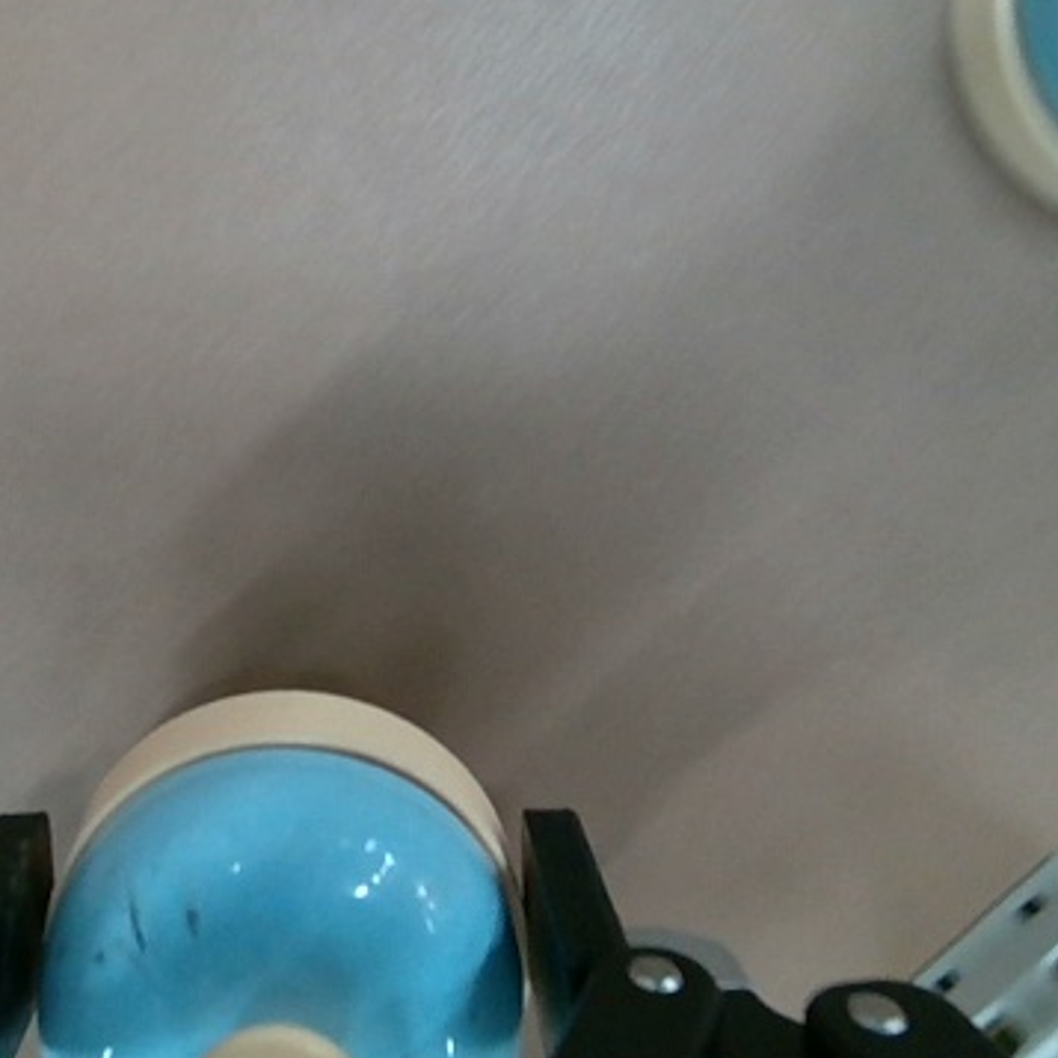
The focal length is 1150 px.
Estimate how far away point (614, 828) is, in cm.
18.1
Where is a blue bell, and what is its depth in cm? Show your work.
Location: (283, 937)
Endpoints: (51, 918), (517, 918)
Span in the image = 517 − 51 = 466 px
True span ≈ 5.4 cm
Distance = focal length × true span ÷ span in the image = 1150 × 5.4 ÷ 466 = 13.3 cm
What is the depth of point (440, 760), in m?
0.149
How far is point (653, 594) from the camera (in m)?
0.176
